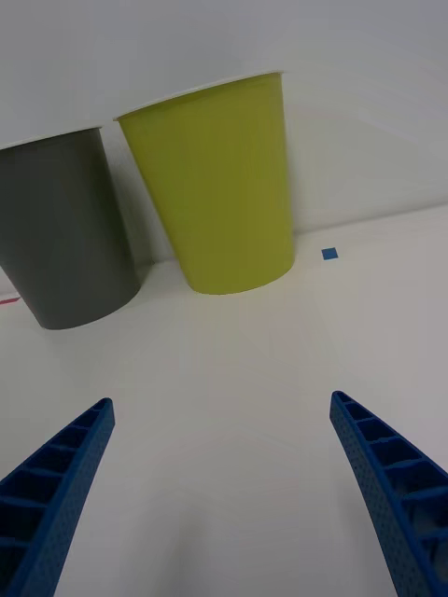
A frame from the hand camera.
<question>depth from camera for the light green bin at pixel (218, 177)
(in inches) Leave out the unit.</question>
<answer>15.8</answer>
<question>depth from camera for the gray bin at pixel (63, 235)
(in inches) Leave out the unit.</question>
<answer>17.3</answer>
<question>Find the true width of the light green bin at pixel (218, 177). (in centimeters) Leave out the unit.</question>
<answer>16.6</answer>
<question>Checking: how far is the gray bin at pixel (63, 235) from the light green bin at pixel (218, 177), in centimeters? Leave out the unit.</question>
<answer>20.1</answer>
